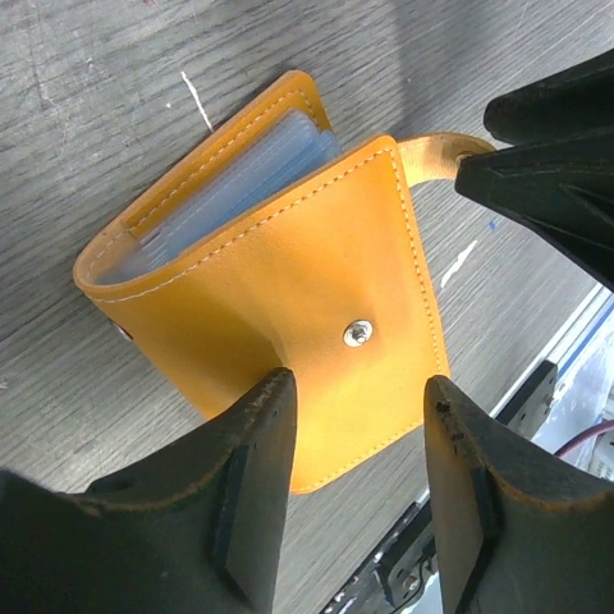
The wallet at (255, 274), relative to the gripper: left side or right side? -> left
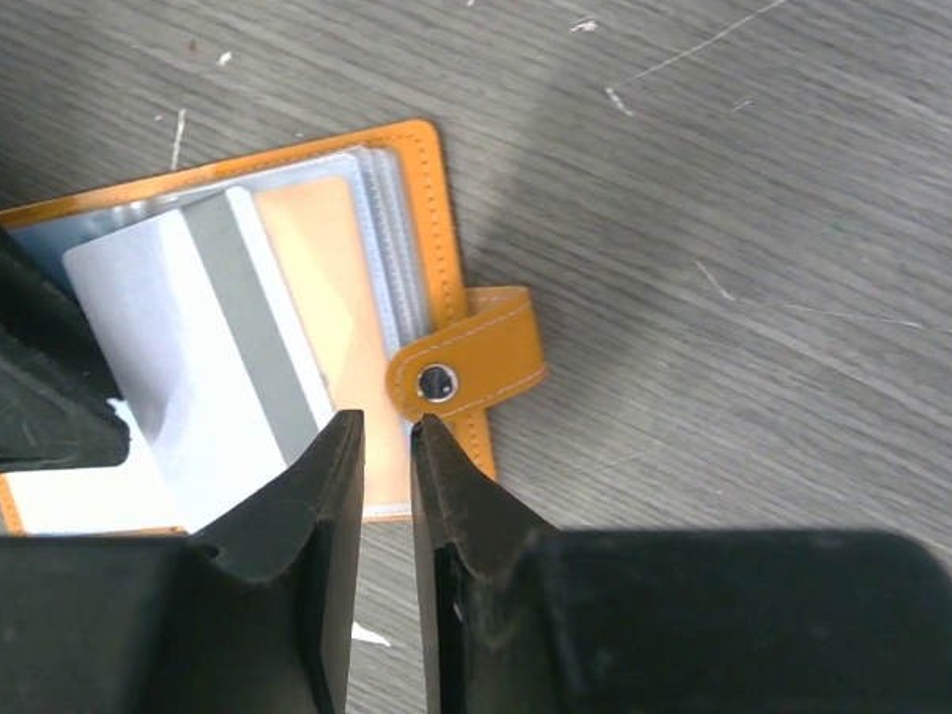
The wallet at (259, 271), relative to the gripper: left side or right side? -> left
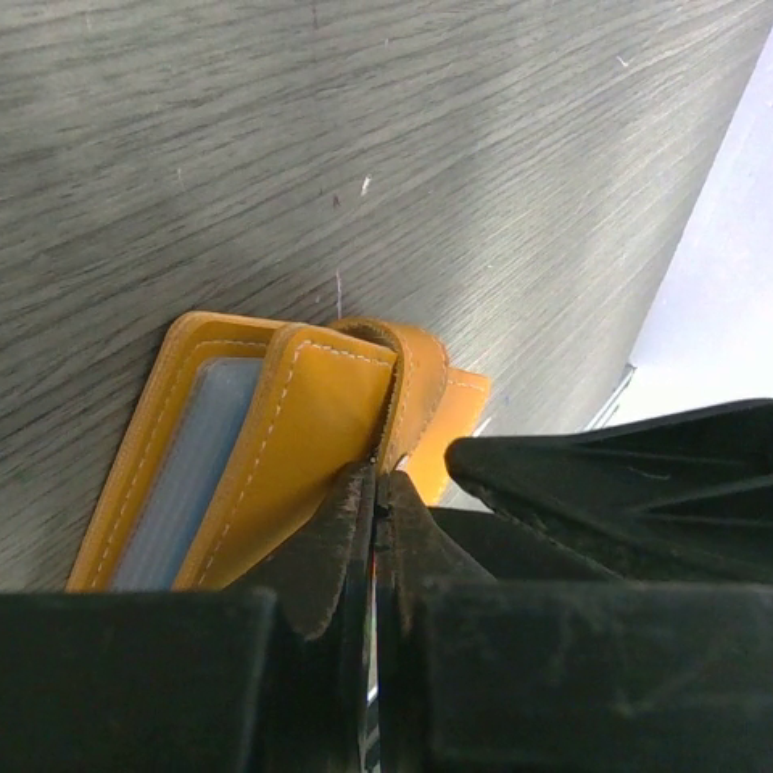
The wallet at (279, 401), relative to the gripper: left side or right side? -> left
